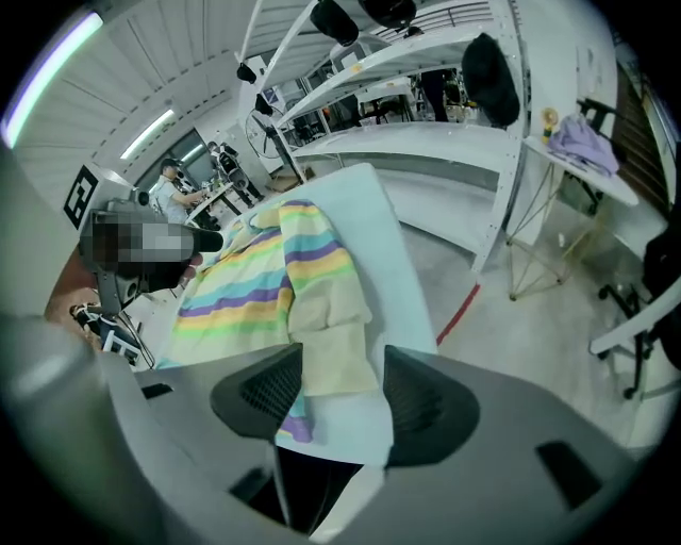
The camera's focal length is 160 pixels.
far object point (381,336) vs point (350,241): point (350,241)
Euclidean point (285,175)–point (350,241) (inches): 149.4
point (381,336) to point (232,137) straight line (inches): 194.7
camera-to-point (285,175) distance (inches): 125.0
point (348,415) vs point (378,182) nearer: point (348,415)
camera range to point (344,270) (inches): 7.0
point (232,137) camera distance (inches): 108.8
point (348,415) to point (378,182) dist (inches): 15.6
